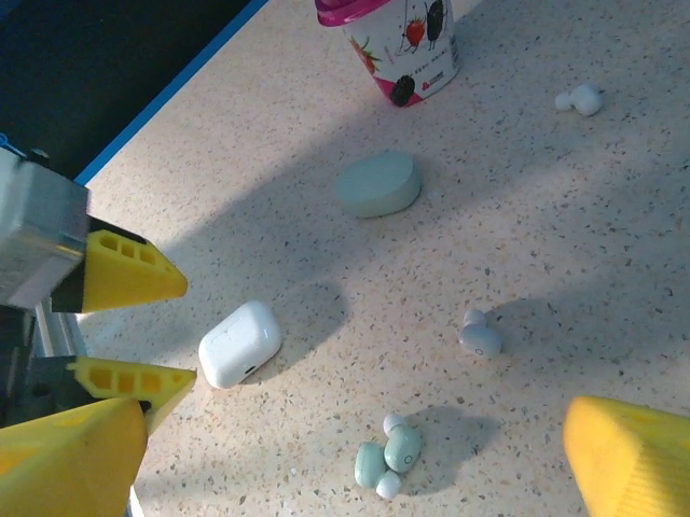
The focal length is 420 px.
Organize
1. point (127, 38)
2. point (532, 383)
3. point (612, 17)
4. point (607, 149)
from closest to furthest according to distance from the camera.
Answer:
1. point (532, 383)
2. point (607, 149)
3. point (612, 17)
4. point (127, 38)

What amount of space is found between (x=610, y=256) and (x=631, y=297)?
2.4cm

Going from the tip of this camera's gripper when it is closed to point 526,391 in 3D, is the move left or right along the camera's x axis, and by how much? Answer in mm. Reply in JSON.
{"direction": "right", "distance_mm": 86}

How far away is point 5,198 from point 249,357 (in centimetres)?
15.7

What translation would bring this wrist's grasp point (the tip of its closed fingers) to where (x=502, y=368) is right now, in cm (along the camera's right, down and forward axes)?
(7.8, 1.9, 11.9)

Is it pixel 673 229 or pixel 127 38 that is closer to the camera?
pixel 673 229

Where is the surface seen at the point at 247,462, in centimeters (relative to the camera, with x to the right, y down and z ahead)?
(-5.9, 11.9, 25.0)

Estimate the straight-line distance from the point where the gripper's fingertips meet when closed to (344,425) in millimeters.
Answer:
153

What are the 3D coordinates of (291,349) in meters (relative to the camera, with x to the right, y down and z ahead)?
(-0.036, 0.057, 0.277)

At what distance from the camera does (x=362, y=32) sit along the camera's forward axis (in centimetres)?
28.5

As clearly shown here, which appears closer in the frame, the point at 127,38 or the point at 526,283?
the point at 526,283

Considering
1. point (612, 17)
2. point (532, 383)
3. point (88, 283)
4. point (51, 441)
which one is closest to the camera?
point (51, 441)

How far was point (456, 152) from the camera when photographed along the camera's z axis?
0.297m

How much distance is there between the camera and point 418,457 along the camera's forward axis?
20.9 centimetres

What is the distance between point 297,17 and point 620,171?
0.444 meters

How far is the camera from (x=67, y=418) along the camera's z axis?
3.18 inches

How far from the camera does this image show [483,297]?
23.6 cm

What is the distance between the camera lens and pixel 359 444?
0.226 m

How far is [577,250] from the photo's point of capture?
0.225m

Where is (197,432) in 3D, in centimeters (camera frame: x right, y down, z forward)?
(-9.8, 11.2, 27.8)

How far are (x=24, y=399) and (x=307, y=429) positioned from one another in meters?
0.138

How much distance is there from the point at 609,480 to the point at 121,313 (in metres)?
0.397

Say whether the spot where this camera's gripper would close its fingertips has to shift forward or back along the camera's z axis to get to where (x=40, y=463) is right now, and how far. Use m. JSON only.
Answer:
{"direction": "back", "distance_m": 0.028}

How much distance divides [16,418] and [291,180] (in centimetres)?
25.6

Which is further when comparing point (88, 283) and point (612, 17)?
point (612, 17)

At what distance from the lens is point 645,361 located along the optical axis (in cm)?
18.7

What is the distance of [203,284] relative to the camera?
35.1 centimetres
